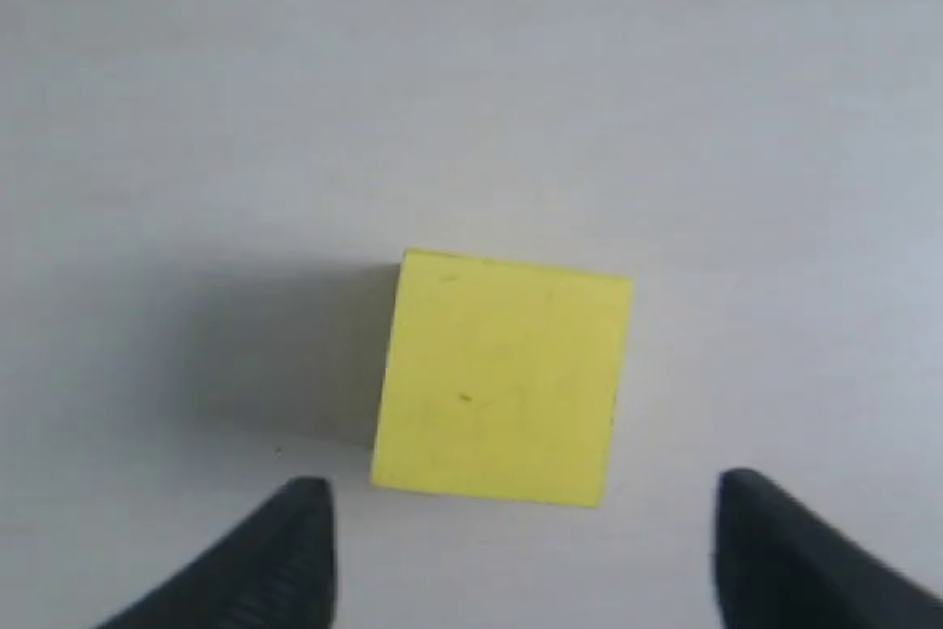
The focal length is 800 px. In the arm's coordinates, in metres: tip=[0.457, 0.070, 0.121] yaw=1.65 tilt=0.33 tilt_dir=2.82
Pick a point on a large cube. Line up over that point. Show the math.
Large cube: pixel (506, 350)
Spot straight below the gripper: (471, 424)
Offset right in the picture ≈ 0.010 m
Offset up in the picture ≈ 0.019 m
Picture right, in the arm's axes = (cos(yaw), sin(yaw)) = (cos(1.65), sin(1.65)) = (-0.079, 0.997)
Picture up, in the arm's axes = (-sin(yaw), cos(yaw)) = (-0.997, -0.079)
Move = offset right · picture right + offset up · picture up = 0.010 · (-0.079, 0.997) + 0.019 · (-0.997, -0.079) = (-0.020, 0.008) m
Goal = tip + move = (0.457, 0.070) + (-0.020, 0.008) = (0.437, 0.078) m
Distance to move = √((-0.020)² + 0.008²) = 0.022 m
Lined up to begin with (within 0.02 m)? 0.022 ≥ 0.02, so no
